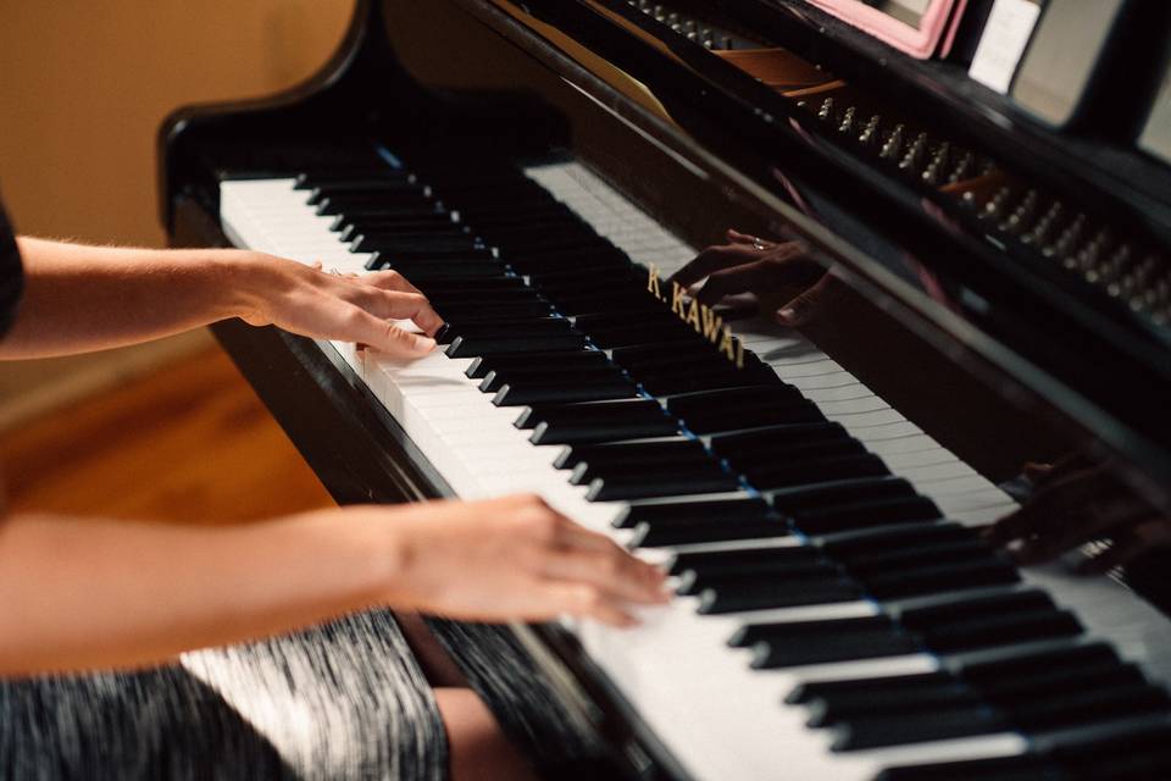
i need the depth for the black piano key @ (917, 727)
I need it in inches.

35.2 inches.

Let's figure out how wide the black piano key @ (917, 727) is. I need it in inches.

0.5 inches.

